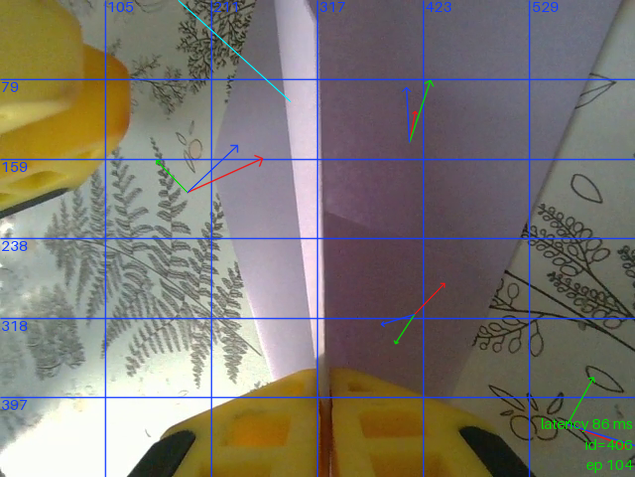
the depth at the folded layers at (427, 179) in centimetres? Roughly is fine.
From the viewpoint of this photo, the folded layers at (427, 179) is 9 cm away.

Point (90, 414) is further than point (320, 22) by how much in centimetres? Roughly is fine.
The front-to-back separation from point (320, 22) back to point (90, 414) is 8 cm.

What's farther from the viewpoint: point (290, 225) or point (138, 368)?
Comparing point (290, 225) with point (138, 368), the object at greater depth is point (138, 368).

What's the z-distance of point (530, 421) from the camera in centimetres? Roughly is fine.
Along the camera's viewing axis, point (530, 421) is 8 cm out.

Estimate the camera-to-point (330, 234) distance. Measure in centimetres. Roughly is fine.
Seen from the camera, point (330, 234) lies at a depth of 10 cm.

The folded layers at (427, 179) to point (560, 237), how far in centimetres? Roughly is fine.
The estimated distance from point (560, 237) to the folded layers at (427, 179) is 3 cm.

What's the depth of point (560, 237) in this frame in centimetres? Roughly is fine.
The distance between the lens and point (560, 237) is 8 cm.

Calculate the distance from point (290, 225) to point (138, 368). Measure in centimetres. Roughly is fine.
The real-world distance between point (290, 225) and point (138, 368) is approximately 10 cm.

